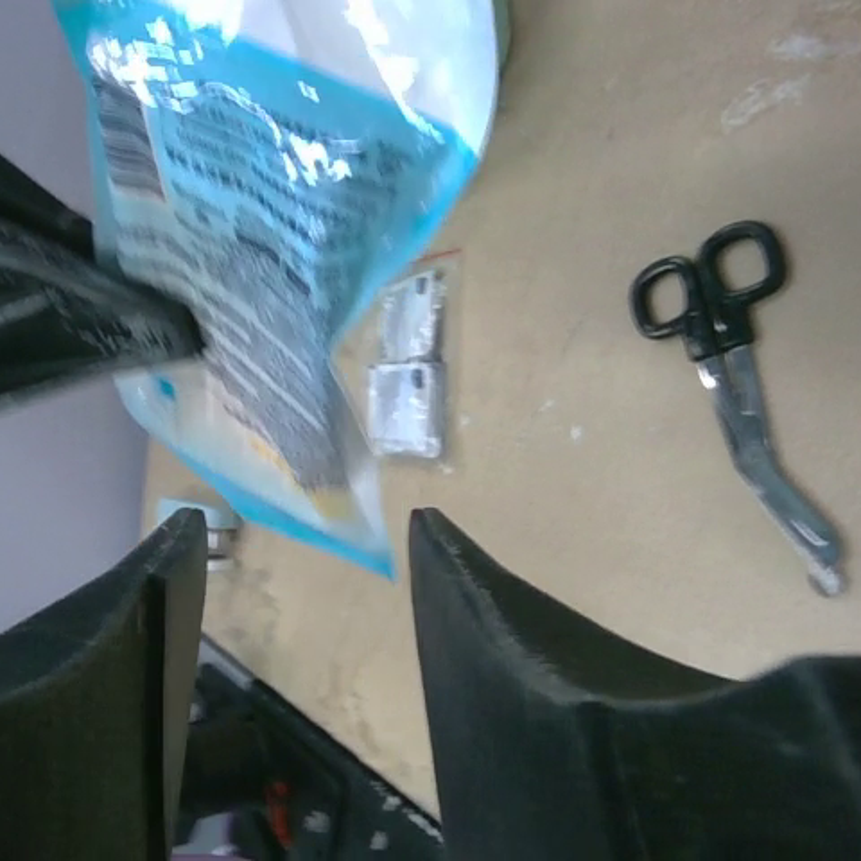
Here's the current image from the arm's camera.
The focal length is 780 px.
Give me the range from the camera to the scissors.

Estimated at 308 mm.

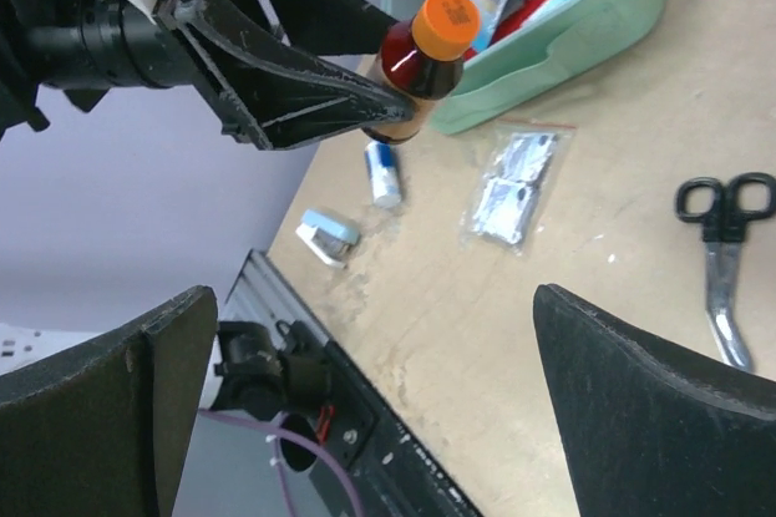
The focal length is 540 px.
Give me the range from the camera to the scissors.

Estimated at 361 mm.

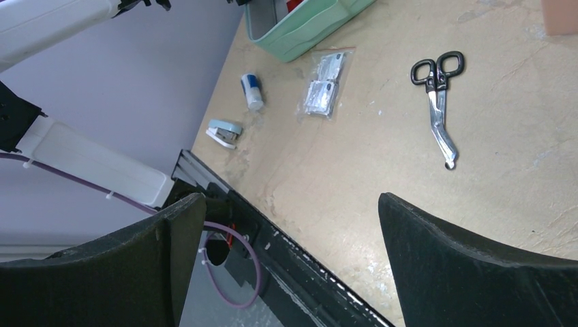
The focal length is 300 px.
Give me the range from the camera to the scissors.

Estimated at 361 mm.

